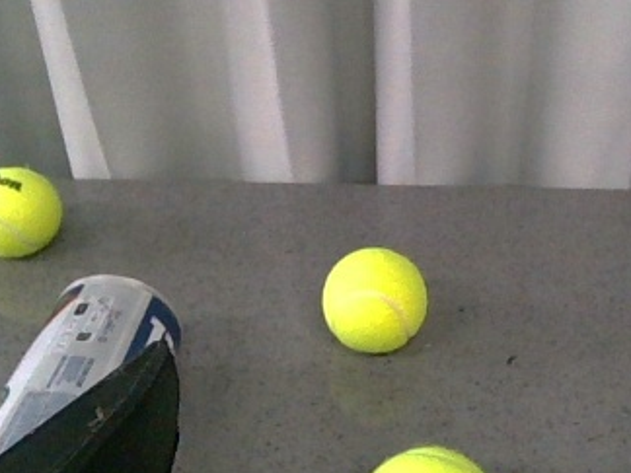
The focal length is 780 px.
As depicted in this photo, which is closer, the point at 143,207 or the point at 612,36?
the point at 612,36

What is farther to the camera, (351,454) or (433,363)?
(433,363)

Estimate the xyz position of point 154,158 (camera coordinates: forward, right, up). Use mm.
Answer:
(753, -148, 74)

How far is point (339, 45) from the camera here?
0.670m

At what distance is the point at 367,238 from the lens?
634 mm

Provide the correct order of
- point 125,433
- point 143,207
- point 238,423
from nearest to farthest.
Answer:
1. point 125,433
2. point 238,423
3. point 143,207

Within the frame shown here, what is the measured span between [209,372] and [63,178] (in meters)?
0.347

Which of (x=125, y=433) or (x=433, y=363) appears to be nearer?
(x=125, y=433)

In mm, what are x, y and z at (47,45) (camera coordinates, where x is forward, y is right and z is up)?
(668, -219, 159)

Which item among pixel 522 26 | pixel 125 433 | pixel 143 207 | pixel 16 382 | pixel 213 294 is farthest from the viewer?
pixel 143 207

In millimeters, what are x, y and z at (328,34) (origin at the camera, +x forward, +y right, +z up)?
(656, 11, 172)

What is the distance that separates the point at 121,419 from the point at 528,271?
0.524m

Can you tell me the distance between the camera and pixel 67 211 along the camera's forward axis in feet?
2.299

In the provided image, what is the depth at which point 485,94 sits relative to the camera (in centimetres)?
67.0

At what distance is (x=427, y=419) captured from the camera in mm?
463

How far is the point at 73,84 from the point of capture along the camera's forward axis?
0.684 m

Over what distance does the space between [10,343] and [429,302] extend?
0.285 meters

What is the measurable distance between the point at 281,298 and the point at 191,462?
152mm

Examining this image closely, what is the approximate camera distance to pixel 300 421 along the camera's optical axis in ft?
1.545

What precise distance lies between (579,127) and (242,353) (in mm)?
353

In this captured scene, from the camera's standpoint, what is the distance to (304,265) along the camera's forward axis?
0.608 m

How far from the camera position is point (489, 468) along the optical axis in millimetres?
428

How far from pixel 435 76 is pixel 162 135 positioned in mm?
263
